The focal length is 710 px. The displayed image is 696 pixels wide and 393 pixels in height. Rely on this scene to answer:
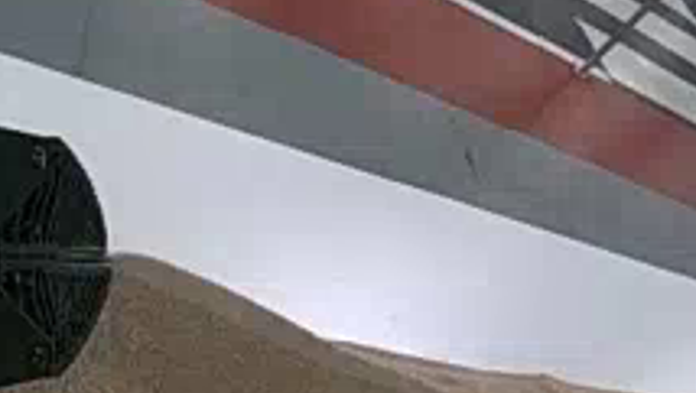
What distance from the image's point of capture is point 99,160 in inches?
15.74

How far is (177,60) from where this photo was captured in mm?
1877

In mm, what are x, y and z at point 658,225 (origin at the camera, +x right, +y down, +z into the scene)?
(1279, 123, 2901)

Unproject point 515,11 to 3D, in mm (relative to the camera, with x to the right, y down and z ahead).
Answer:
(844, -930, 3648)

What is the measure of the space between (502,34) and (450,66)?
2.281 ft

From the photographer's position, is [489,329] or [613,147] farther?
[613,147]

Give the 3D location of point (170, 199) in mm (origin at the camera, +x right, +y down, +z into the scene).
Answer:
(-103, 2, 411)

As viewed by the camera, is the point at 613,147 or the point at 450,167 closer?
the point at 450,167

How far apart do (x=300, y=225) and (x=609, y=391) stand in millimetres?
268

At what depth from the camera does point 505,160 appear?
2.52 m

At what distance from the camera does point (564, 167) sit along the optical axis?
2.77 m

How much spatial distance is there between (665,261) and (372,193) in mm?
2530

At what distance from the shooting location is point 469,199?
2.23 m

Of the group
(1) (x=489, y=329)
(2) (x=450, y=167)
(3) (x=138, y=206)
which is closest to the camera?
(3) (x=138, y=206)

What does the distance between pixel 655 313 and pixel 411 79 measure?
196.1 centimetres

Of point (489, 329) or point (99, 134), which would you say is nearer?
point (99, 134)

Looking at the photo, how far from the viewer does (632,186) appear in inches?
119.18

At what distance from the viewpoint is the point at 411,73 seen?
101.12 inches

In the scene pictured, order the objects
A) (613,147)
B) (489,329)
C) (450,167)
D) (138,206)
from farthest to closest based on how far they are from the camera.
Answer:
(613,147)
(450,167)
(489,329)
(138,206)

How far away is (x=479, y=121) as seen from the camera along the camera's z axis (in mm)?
2619

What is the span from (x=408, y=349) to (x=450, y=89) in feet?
7.54

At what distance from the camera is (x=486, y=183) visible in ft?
7.68

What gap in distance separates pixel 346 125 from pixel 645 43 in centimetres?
329.3
